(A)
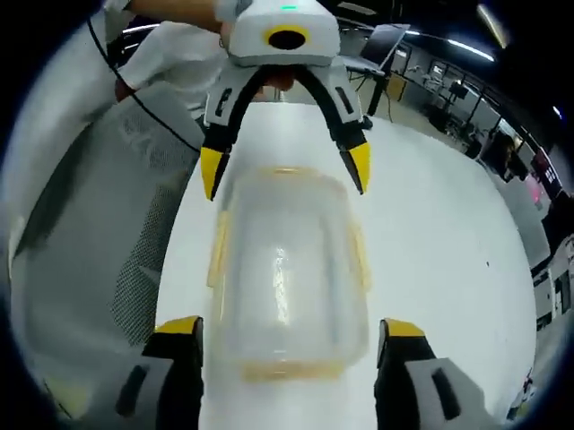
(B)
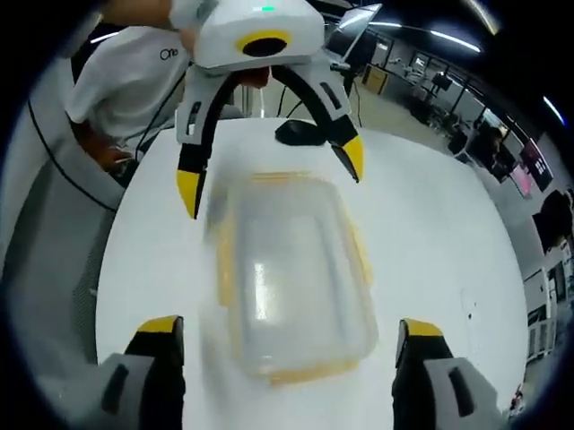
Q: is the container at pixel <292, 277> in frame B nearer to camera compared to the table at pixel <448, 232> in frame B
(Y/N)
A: Y
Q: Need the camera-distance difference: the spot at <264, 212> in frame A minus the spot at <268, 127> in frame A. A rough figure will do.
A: -0.12 metres
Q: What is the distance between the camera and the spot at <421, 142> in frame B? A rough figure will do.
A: 2.15 metres
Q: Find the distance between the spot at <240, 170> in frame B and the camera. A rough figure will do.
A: 0.28 metres
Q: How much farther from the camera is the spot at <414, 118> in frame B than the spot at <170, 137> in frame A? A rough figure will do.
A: 2.60 metres
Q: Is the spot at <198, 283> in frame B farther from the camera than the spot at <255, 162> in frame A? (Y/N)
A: N
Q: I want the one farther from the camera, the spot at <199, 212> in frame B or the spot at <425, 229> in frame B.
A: the spot at <425, 229> in frame B
